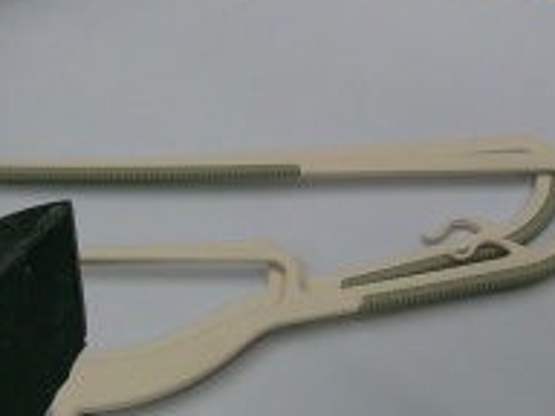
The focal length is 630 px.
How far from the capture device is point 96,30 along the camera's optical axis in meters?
0.404

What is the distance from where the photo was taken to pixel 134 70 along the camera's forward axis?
368 millimetres

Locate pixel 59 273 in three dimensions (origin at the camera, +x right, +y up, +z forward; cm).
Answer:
(-3.0, -0.9, 8.8)

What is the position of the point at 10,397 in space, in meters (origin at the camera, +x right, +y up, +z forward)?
(-0.032, -0.023, 0.077)

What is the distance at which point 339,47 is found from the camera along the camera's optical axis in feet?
1.223

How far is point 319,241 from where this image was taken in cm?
26.8

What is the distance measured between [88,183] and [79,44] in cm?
13.1

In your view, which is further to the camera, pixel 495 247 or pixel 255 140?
pixel 255 140

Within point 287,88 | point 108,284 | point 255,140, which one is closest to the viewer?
point 108,284

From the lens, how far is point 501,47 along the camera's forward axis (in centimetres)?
36.2

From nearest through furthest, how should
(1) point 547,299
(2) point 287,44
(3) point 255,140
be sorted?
1. (1) point 547,299
2. (3) point 255,140
3. (2) point 287,44

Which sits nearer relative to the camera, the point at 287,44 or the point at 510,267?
the point at 510,267

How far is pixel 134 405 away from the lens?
0.720 feet

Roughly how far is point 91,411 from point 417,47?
0.266m

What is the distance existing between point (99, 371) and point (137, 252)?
56 millimetres

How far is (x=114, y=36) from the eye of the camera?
397 millimetres

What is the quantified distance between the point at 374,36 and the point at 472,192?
0.462 ft

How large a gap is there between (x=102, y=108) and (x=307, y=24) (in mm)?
138

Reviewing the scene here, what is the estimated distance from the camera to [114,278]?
0.856 feet

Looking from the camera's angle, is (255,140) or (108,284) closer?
(108,284)

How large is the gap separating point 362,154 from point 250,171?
2.17 inches

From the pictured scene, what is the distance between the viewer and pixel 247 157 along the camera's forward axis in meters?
0.306

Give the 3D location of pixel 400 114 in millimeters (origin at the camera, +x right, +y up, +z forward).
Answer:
(65, 49, 325)
